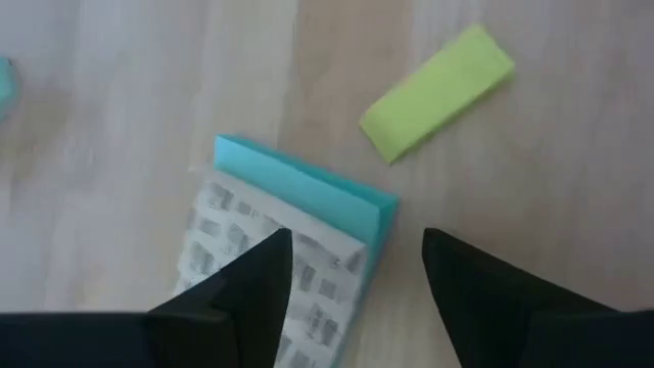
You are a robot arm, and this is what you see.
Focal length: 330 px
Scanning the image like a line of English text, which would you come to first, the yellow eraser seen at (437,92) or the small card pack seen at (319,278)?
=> The small card pack.
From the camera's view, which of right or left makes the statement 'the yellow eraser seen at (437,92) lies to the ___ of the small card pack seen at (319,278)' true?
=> Right.
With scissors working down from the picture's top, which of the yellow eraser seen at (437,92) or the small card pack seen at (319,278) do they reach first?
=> The yellow eraser.
